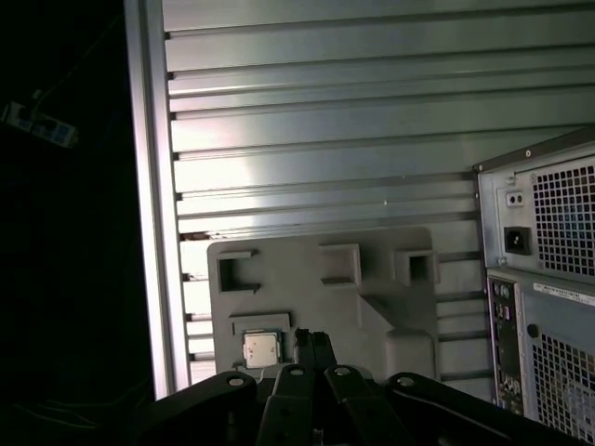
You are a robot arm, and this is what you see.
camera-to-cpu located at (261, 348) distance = 0.345 meters
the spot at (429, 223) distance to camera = 0.362 meters
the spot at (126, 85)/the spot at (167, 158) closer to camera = the spot at (167, 158)
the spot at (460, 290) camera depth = 0.362 meters
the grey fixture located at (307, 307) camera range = 0.356 meters
